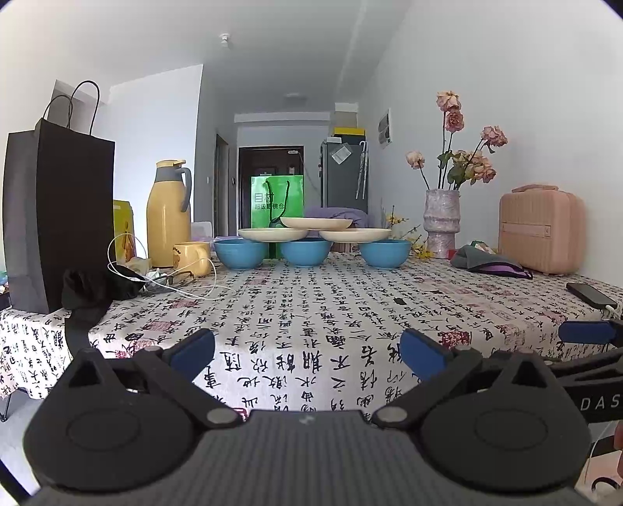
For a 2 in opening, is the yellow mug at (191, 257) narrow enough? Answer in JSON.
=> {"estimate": false}
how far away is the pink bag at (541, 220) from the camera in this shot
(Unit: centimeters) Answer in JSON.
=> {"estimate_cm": 59.0}
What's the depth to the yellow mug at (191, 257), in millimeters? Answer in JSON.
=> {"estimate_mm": 610}
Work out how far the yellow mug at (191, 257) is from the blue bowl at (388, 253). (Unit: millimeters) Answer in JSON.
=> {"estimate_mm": 463}
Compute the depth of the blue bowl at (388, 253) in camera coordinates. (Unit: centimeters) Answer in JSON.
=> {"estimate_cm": 69.7}
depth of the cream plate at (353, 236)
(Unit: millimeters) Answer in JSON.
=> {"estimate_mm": 675}
